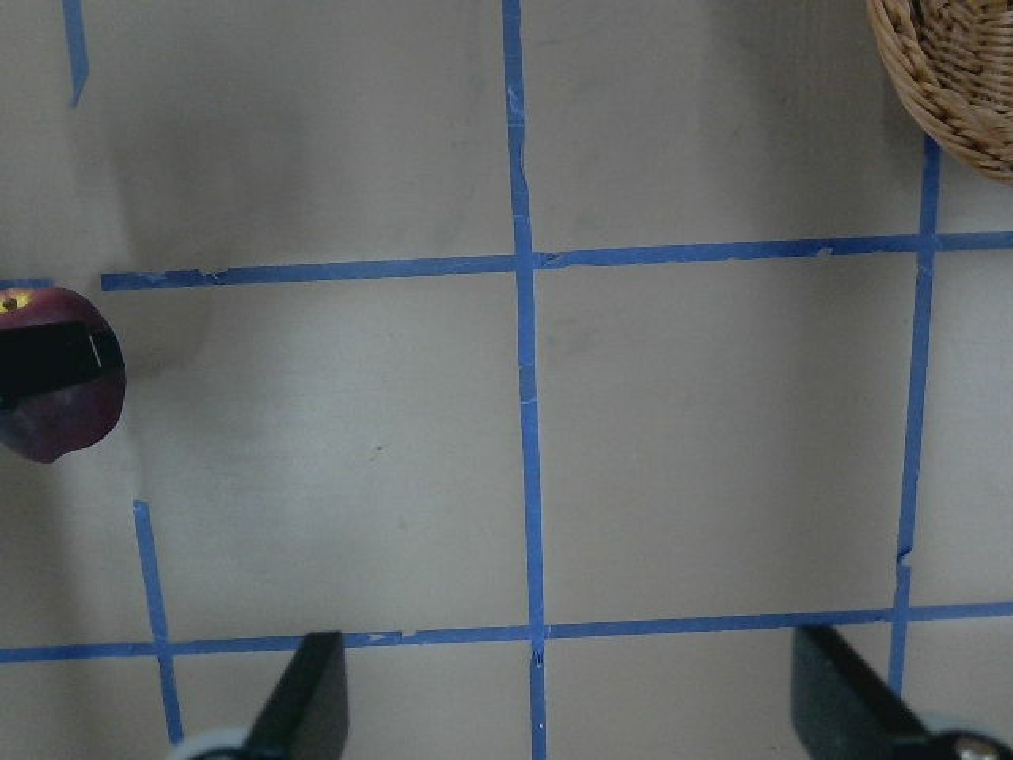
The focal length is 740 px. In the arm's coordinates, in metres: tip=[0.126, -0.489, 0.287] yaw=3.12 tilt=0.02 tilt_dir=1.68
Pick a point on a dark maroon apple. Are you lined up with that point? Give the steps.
Dark maroon apple: pixel (65, 379)
Going straight down, the gripper lands at: (529, 410)
Error right in the picture ≈ -0.198 m
Error up in the picture ≈ 0.042 m
Picture right, in the arm's axes = (cos(yaw), sin(yaw)) = (cos(3.12), sin(3.12)) = (-1.000, 0.022)
Picture up, in the arm's axes = (-sin(yaw), cos(yaw)) = (-0.022, -1.000)
Move = error right × picture right + error up × picture up = -0.198 × (-1.000, 0.022) + 0.042 × (-0.022, -1.000) = (0.197, -0.046) m
New position = tip + move = (0.126, -0.489) + (0.197, -0.046) = (0.323, -0.535) m
Distance to move = √(0.197² + (-0.046)²) = 0.202 m
Lined up (within 0.02 m)? 0.202 ≥ 0.02, so no
